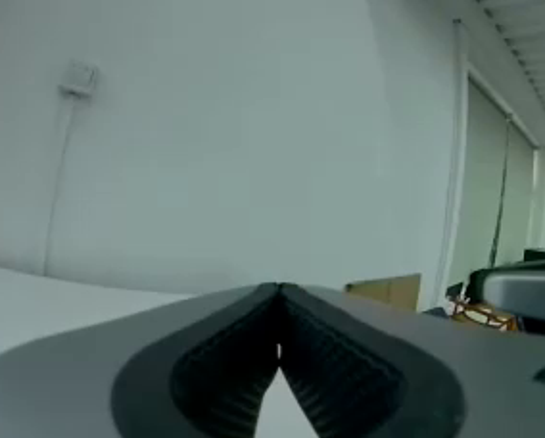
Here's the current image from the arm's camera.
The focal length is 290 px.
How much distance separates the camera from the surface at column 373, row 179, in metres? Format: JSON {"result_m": 1.196}
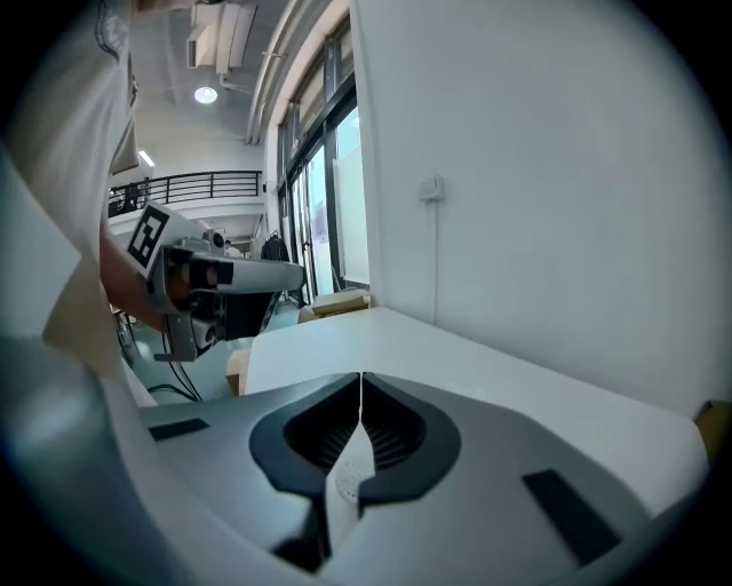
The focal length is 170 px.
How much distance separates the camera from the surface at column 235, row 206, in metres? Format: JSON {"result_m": 3.554}
